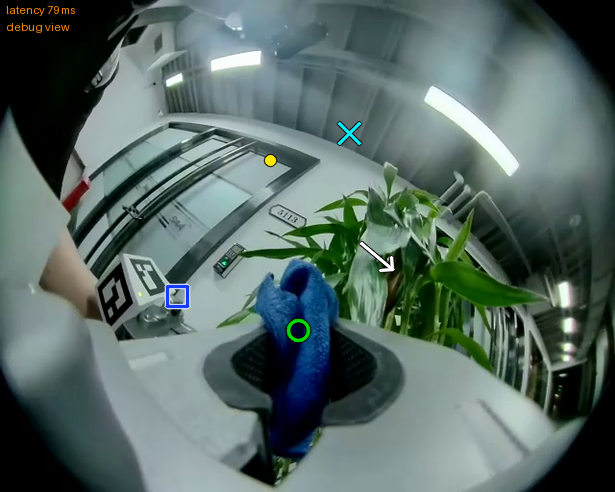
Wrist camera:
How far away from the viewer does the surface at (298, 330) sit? Depth: 0.08m.
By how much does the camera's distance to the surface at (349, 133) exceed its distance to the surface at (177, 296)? by 1.05m
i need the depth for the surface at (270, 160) That's 1.37m.
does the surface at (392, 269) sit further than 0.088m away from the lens Yes.
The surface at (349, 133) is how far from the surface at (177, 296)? Straight line: 2.34m.
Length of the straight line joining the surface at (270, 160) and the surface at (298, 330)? Roughly 1.65m in a straight line.
